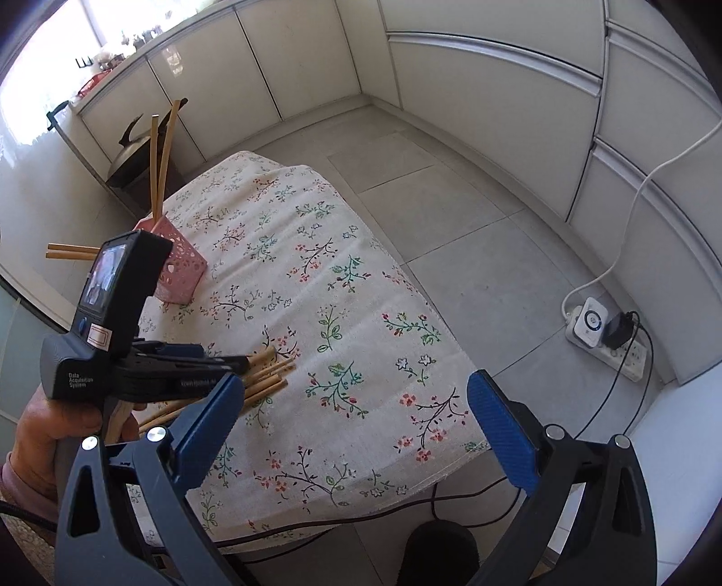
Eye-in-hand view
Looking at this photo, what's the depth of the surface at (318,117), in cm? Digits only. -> 111.9
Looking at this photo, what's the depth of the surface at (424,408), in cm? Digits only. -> 18.9
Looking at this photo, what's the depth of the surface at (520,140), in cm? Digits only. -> 45.0
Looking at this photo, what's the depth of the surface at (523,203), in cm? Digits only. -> 59.9
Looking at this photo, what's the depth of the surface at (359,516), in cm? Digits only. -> 16.2
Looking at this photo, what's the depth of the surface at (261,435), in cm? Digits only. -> 20.4
